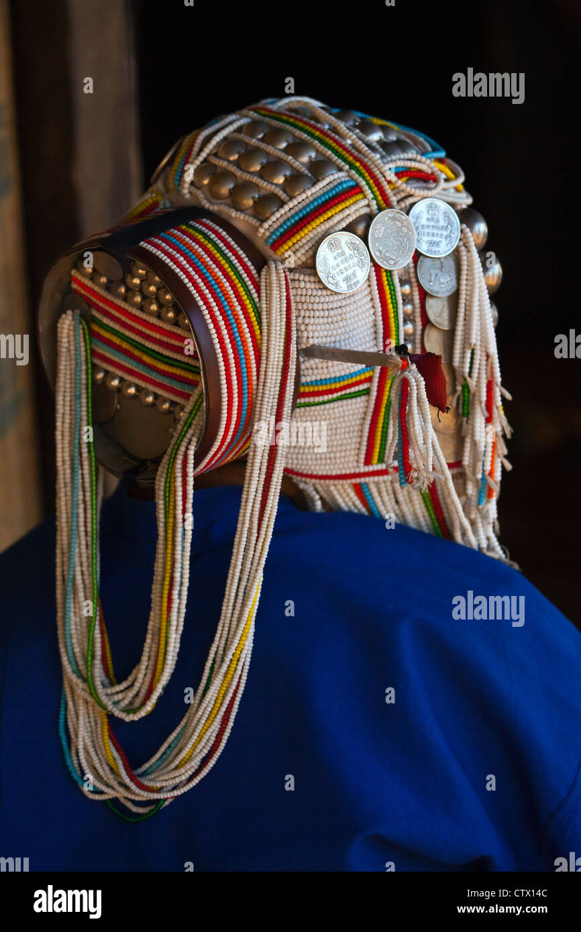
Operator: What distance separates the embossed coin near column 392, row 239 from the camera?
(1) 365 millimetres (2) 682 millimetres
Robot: 2
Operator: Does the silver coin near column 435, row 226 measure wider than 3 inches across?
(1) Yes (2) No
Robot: 2
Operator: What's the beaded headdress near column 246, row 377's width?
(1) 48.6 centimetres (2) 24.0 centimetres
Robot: 2
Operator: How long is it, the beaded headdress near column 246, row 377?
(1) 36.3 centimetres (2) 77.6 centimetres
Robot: 1
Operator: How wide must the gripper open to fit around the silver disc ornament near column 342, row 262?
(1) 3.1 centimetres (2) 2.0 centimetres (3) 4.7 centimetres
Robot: 1
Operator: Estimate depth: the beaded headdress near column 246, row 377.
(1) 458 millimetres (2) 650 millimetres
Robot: 2
